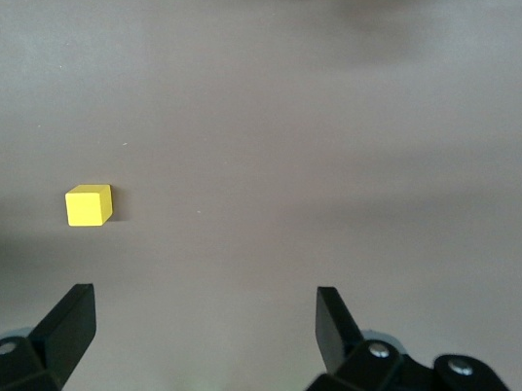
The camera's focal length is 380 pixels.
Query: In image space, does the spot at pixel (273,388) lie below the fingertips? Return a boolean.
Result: True.
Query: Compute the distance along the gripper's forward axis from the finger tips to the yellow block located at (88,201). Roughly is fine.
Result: 37 centimetres.
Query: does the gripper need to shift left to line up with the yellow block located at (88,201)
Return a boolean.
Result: True
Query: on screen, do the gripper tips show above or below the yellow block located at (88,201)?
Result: Below.
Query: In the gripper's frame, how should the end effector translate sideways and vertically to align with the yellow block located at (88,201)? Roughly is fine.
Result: Left: 19 centimetres / down: 4 centimetres.
